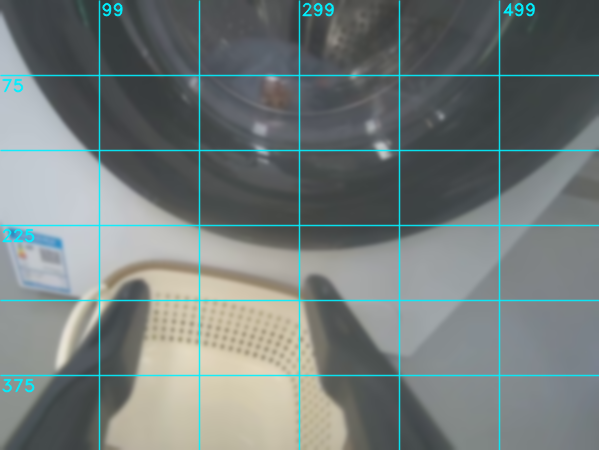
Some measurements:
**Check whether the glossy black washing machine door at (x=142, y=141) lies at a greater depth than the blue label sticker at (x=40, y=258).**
no

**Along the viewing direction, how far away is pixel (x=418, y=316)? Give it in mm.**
529

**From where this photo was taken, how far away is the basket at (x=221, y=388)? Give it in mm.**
491

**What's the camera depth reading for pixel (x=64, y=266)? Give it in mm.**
445

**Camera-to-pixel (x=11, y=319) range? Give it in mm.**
452

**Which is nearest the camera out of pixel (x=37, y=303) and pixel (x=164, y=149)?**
pixel (x=164, y=149)

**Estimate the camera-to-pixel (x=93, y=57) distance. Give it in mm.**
278

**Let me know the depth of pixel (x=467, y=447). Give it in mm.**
524

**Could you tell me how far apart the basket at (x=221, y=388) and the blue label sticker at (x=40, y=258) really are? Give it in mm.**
278

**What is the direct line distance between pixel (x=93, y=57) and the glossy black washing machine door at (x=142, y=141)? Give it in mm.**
76

